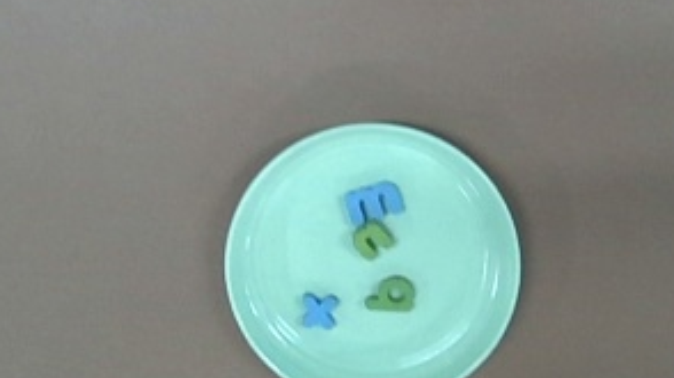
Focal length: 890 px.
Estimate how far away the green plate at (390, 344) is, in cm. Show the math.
True size ≈ 19.9 cm
Edge pixels: (225, 265), (519, 265)
Size in pixels = 519 − 225 = 294 px
Distance from the camera = focal length × true size ÷ size in pixels = 890 × 19.9 ÷ 294 = 60.2 cm
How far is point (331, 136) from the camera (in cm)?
59.2
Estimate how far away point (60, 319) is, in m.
0.636
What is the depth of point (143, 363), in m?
0.640
